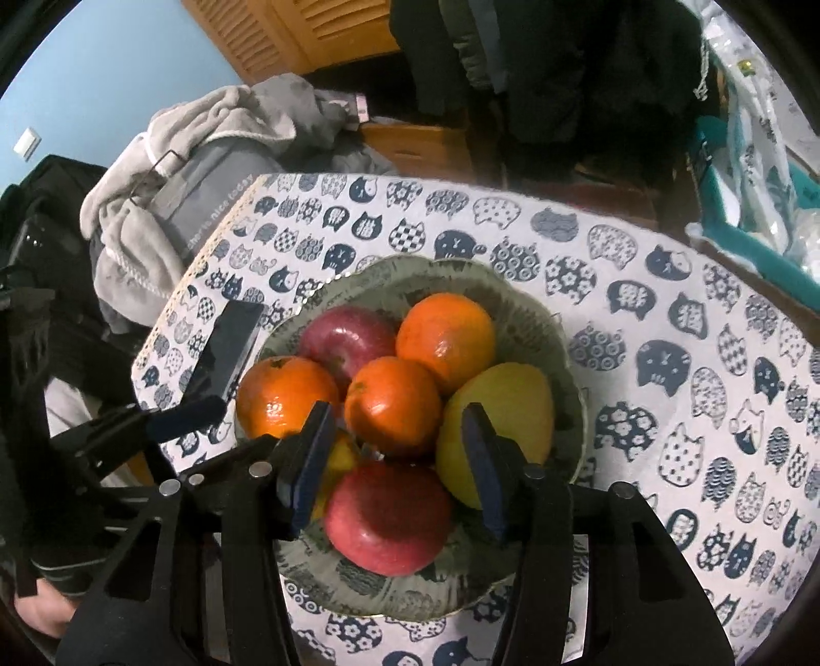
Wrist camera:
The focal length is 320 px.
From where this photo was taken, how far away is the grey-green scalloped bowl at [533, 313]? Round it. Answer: approx. 17 cm
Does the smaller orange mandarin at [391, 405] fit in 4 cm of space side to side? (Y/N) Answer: N
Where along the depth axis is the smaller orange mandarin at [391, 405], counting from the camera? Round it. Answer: approx. 15 cm
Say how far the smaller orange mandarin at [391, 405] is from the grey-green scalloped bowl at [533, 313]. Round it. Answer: approx. 10 cm
